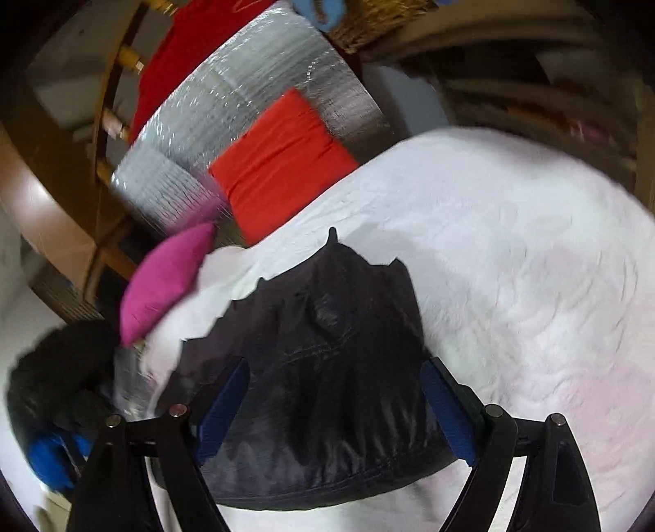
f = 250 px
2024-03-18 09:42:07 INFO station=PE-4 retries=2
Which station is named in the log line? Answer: PE-4
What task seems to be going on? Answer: Handling or folding a dark garment
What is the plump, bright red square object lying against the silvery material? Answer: It looks like a red cushion.
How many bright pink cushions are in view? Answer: One
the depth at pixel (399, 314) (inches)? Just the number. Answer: 7.8
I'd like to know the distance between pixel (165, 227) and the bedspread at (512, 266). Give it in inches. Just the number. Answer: 43.6
